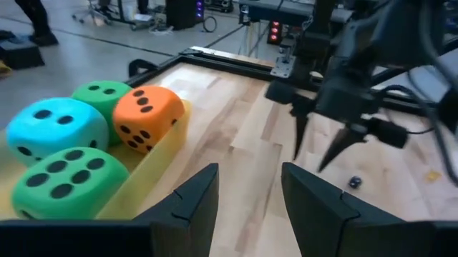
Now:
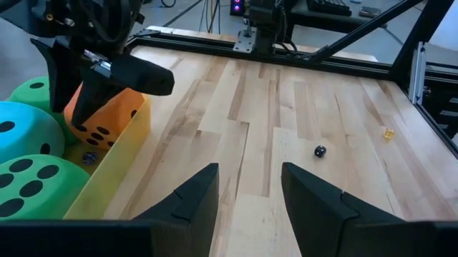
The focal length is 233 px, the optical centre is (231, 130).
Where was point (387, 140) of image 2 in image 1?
[431, 181]
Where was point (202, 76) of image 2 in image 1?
[238, 96]
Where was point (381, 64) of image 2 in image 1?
[426, 101]
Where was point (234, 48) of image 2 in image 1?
[271, 73]
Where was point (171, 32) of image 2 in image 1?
[212, 53]
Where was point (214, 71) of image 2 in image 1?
[250, 92]
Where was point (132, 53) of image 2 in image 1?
[175, 69]
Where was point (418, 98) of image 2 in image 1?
out of view
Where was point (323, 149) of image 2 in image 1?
[359, 180]
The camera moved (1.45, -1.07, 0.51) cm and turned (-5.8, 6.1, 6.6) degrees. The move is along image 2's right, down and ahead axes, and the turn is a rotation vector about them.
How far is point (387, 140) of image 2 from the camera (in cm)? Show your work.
Match in image 1: (431, 181)
Lens distortion: small
With the camera's turn undone = (431, 181) rotated by (5.8, -6.1, -6.6) degrees = (392, 134)
Disparity in y = 134 - 140 = -6 px, too small to triangulate
Depth ≈ 41.9 cm
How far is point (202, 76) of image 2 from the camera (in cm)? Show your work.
Match in image 1: (238, 96)
Lens distortion: small
With the camera's turn undone = (238, 96) rotated by (5.8, -6.1, -6.6) degrees = (208, 72)
Disparity in x = 208 - 202 = 6 px, too small to triangulate
Depth ≈ 55.1 cm
